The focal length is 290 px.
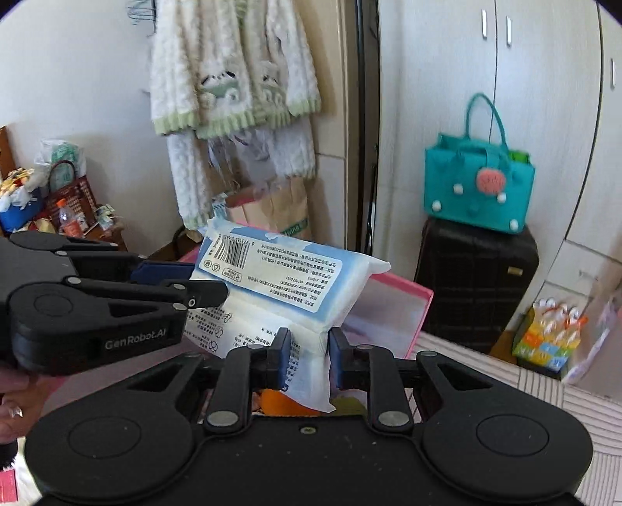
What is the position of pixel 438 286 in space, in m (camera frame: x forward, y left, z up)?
(0.765, -0.370, -0.046)

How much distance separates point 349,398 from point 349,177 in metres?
1.012

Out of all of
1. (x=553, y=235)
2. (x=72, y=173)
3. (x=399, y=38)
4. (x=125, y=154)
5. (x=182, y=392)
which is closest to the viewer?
(x=182, y=392)

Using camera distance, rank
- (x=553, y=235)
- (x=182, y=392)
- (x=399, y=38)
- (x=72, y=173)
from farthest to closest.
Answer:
(x=72, y=173) → (x=553, y=235) → (x=399, y=38) → (x=182, y=392)

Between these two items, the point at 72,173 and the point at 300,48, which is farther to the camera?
the point at 72,173

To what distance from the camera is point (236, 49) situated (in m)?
0.620

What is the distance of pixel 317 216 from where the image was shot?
127.0cm

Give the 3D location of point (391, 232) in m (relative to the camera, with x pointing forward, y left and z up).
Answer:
(1.010, -0.300, 0.135)

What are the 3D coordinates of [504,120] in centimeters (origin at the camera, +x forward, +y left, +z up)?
(58.5, -54.5, 41.3)

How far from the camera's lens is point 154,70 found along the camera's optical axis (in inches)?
21.22

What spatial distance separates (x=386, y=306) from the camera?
0.223m

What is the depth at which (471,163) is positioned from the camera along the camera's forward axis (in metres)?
0.572

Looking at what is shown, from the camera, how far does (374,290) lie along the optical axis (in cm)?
22.7

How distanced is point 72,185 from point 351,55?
44.14 inches

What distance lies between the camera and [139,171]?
111.6 cm

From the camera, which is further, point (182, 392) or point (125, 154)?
point (125, 154)

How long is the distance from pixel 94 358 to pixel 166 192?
4.632 ft

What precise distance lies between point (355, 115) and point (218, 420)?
1.105 m

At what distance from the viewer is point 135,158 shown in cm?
107.7

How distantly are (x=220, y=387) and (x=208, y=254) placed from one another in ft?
0.478

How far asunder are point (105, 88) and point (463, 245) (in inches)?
55.77

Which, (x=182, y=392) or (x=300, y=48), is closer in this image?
(x=182, y=392)

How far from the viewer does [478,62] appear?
20.64 inches
